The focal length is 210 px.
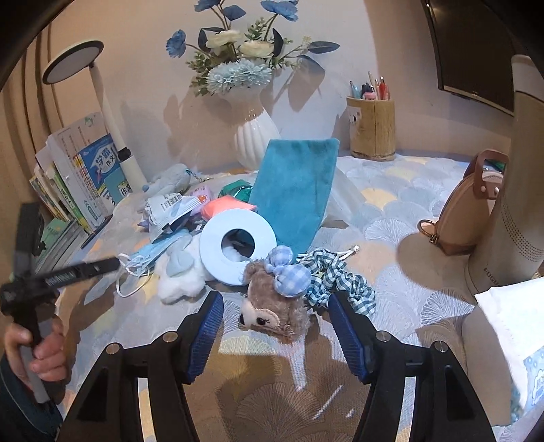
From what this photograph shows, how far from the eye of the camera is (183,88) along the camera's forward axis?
0.34 meters

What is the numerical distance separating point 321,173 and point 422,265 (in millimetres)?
128

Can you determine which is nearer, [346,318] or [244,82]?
[346,318]

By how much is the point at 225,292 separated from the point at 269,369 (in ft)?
0.27

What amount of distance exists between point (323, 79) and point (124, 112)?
1.657 ft

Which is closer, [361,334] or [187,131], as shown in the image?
[361,334]

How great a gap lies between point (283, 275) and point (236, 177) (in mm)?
292

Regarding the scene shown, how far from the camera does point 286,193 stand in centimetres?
20.5

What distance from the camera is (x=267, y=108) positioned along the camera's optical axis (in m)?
0.37

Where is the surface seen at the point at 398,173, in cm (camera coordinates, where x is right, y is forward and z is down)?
(19.5, 27.4, -10.4)

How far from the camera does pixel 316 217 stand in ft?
0.61

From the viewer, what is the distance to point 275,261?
0.447ft

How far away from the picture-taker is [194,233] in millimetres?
264

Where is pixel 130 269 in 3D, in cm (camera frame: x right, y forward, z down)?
(-20.0, 24.1, 4.0)

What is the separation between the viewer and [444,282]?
0.442 ft

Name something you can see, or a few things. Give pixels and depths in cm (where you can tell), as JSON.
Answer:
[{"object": "teal towel", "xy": [296, 190], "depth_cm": 20.2}, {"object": "face mask", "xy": [150, 255], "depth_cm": 22.8}, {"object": "white plush", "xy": [180, 282], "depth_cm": 17.1}, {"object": "patterned tablecloth", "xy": [408, 211], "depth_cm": 21.1}, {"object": "checked scrunchie", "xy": [340, 279], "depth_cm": 14.8}, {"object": "pale blue ring", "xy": [237, 245]}]

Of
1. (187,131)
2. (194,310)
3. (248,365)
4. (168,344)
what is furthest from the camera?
(187,131)

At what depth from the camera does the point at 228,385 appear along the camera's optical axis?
120mm
